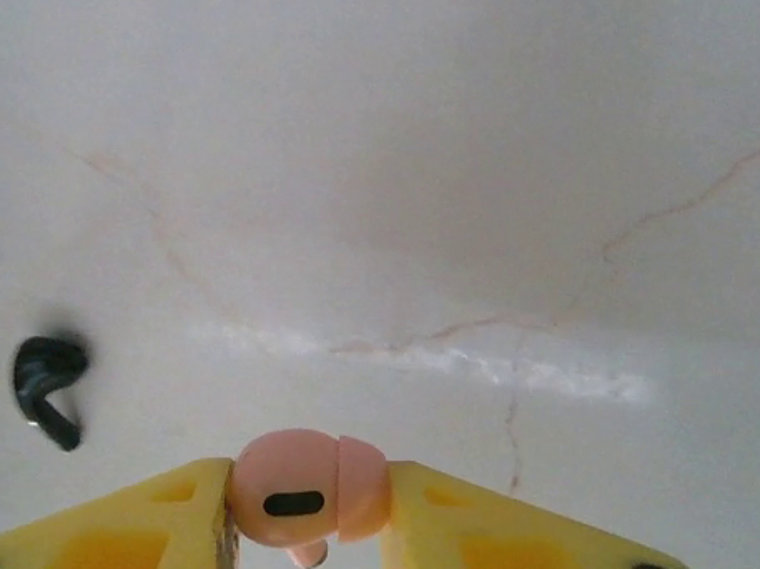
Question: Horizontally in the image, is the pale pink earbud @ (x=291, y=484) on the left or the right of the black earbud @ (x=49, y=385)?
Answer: Right

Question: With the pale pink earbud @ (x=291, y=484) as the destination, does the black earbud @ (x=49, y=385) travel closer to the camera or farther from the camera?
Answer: Closer

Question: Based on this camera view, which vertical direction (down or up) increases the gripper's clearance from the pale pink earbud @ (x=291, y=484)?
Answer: Down

